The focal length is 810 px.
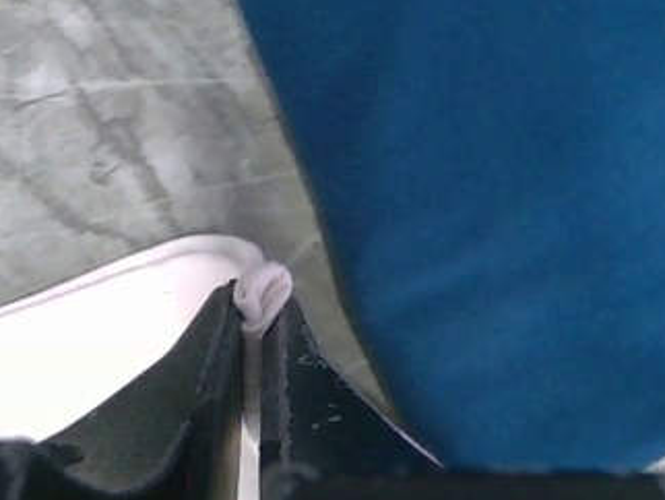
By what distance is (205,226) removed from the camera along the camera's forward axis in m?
0.170

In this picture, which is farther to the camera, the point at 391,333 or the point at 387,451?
the point at 391,333

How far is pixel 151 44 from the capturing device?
0.510 ft

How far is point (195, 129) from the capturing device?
16.3 cm

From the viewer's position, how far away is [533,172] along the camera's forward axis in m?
0.152

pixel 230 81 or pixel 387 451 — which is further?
pixel 230 81

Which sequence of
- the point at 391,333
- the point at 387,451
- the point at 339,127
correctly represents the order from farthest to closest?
the point at 391,333, the point at 339,127, the point at 387,451

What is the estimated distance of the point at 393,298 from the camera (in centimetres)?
16.4

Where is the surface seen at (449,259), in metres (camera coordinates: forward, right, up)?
(0.158, 0.022, -0.002)

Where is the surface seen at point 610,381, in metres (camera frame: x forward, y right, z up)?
(0.177, 0.059, -0.028)

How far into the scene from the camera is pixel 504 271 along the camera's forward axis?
6.34 inches

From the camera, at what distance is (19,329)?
165mm

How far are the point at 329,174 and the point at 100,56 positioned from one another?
5.0 cm

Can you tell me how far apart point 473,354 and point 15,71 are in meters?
0.107

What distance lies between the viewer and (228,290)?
0.485ft

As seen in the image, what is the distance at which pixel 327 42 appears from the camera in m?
0.138

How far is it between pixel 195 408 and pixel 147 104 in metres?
0.085

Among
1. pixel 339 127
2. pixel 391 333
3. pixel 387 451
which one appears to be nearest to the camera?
pixel 387 451

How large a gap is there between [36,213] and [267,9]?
62mm

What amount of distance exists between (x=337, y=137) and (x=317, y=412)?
7.0cm

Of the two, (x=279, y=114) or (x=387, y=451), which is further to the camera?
(x=279, y=114)

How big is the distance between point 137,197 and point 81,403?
0.047 meters

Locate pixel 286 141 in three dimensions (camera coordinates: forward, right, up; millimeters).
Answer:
(169, -10, 23)
